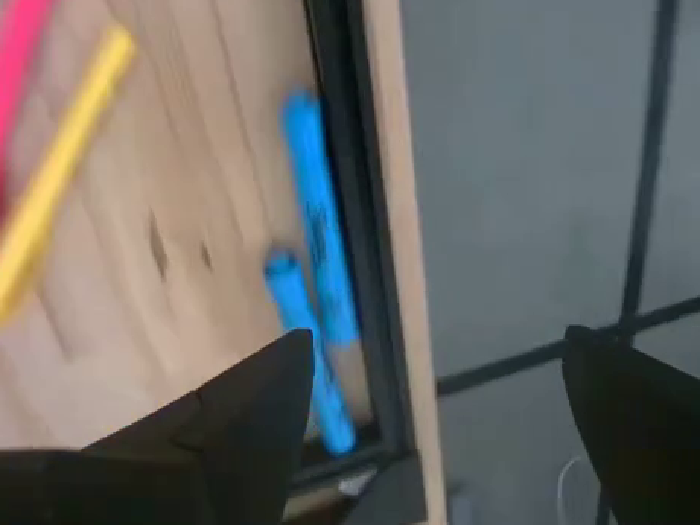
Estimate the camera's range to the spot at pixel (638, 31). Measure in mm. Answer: 1121mm
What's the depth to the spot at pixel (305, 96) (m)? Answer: 0.215m
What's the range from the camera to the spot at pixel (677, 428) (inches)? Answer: 2.6in
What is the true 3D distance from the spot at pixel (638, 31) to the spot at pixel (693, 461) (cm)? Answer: 137.2cm
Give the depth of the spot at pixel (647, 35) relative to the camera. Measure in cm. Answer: 113.1cm
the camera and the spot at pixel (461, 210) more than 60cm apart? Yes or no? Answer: yes
